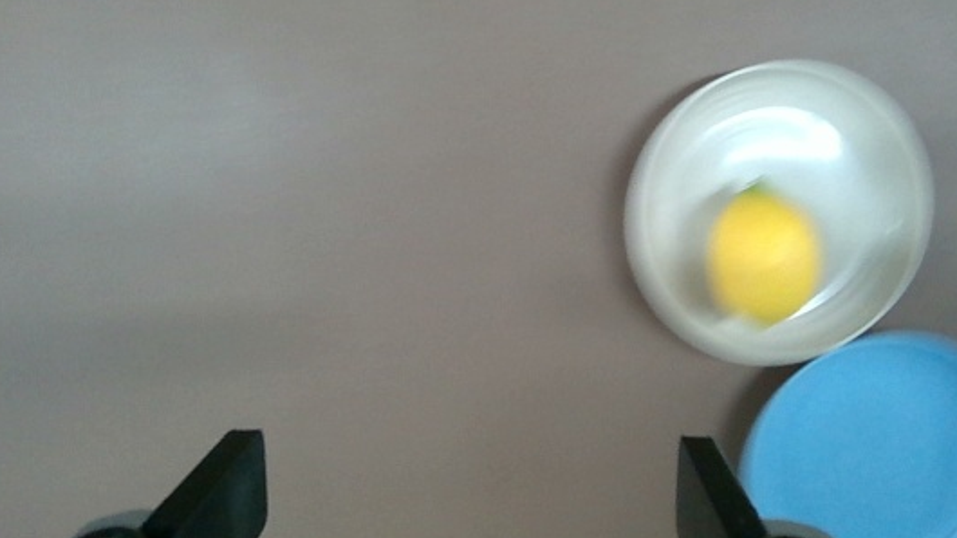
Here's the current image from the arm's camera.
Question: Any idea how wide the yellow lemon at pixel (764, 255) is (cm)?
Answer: 7.2 centimetres

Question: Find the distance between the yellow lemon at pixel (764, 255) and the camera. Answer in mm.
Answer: 419 millimetres

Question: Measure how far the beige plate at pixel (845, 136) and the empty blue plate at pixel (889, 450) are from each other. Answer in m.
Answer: 0.229 metres

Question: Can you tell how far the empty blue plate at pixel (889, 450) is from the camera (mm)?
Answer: 498 millimetres

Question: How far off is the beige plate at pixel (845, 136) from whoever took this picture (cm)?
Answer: 47.0 centimetres

